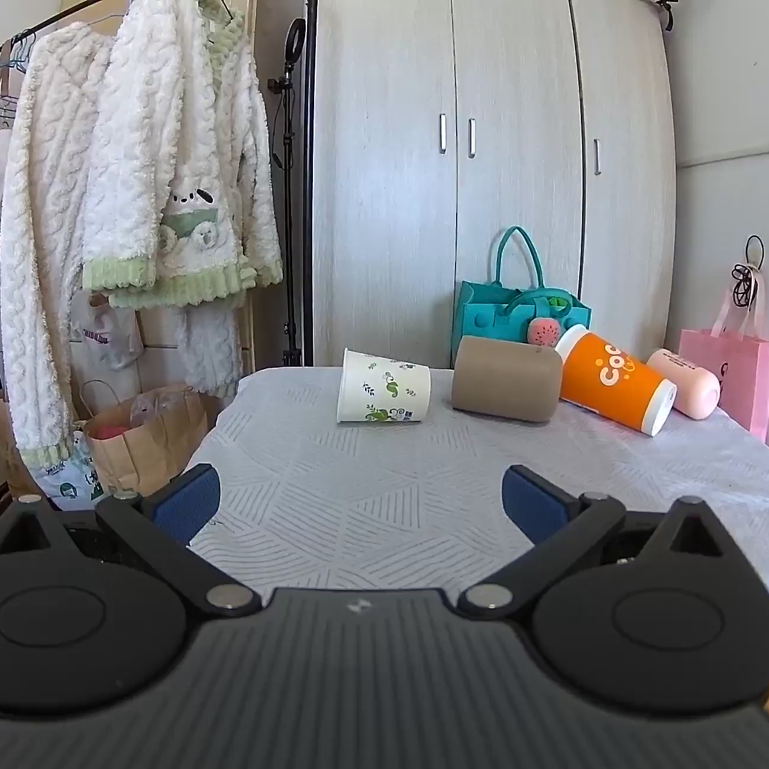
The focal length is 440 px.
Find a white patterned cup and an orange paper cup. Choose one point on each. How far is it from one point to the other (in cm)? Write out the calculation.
White patterned cup: pixel (378, 388), depth: about 37.5 cm
Orange paper cup: pixel (602, 377), depth: about 39.1 cm
Gap across the image: about 22.6 cm
Depth gap = 39.1 - 37.5 = 1.6 cm
Total distance = sqrt(gap across the image^2 + depth gap^2) = sqrt(22.6^2 + 1.6^2) = 22.7 cm
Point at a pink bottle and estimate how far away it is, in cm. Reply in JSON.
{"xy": [697, 385], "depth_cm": 38.4}
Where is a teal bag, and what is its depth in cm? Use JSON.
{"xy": [490, 310], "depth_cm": 82.8}
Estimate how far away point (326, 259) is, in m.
0.986
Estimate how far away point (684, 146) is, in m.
0.889
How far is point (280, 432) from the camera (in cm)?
37.4
